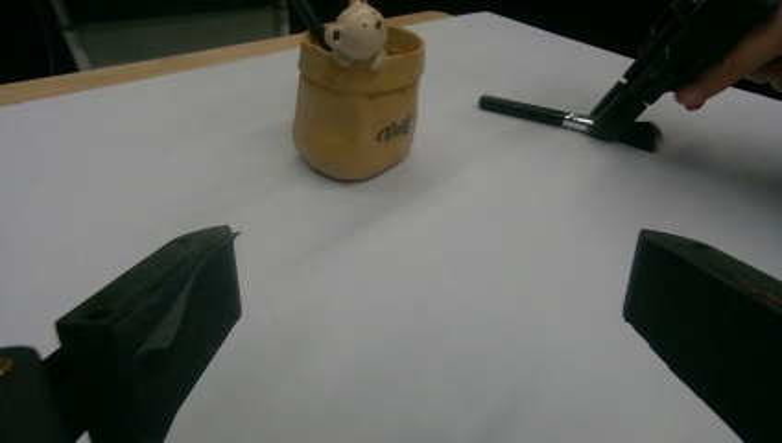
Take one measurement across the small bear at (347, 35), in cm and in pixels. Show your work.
Actual size ≈ 3.1 cm
Opposite edges: (325, 35), (386, 35)
Apparent size = 386 - 325 = 61 px
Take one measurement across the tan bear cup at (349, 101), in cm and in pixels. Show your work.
Actual size ≈ 7.2 cm
Opposite edges: (297, 96), (415, 108)
Apparent size = √((415 - 297)² + (108 - 96)²) = 119 px
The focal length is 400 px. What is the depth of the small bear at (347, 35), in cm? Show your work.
Distance from the camera = focal length · actual size / apparent size = 400 · 3.1 / 61 = 20.3 cm
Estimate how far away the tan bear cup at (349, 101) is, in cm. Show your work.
Distance from the camera = focal length · actual size / apparent size = 400 · 7.2 / 119 = 24.2 cm
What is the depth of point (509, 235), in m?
0.235
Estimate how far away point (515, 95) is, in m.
0.394
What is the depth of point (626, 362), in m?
0.178
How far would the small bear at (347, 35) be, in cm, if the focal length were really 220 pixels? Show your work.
Distance from the camera = focal length · actual size / apparent size = 220 · 3.1 / 61 = 11.2 cm
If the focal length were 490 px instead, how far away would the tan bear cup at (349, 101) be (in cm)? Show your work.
Distance from the camera = focal length · actual size / apparent size = 490 · 7.2 / 119 = 29.6 cm
